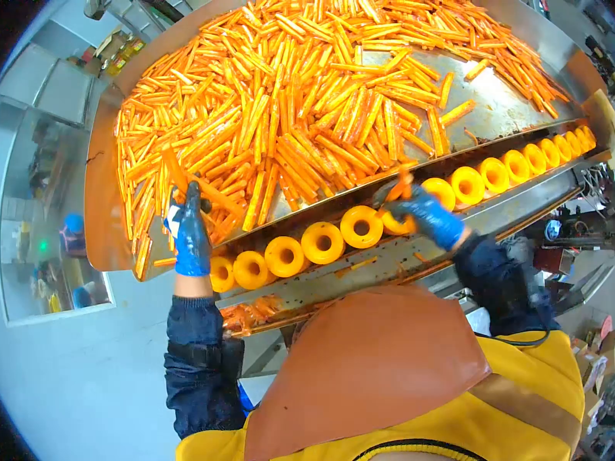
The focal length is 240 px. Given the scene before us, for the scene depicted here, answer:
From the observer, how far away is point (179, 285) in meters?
0.310

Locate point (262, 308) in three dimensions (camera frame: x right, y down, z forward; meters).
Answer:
(-0.137, 0.230, 0.673)

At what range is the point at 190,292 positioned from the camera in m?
0.312

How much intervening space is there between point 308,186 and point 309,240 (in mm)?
115

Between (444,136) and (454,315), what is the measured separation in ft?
1.164

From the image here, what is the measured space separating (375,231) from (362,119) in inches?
8.92

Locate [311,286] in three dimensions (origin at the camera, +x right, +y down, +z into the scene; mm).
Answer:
(11, 161, 673)

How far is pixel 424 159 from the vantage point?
41.4 centimetres

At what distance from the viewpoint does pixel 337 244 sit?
1.581ft

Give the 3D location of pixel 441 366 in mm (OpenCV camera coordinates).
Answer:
(123, 127, 169)

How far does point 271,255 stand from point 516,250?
1388 millimetres

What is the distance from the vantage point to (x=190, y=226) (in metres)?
0.315

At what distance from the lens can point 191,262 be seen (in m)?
0.313

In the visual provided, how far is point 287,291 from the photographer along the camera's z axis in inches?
26.66

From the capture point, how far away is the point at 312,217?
25.34 inches

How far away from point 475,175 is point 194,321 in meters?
0.600

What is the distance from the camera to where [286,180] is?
0.454 m
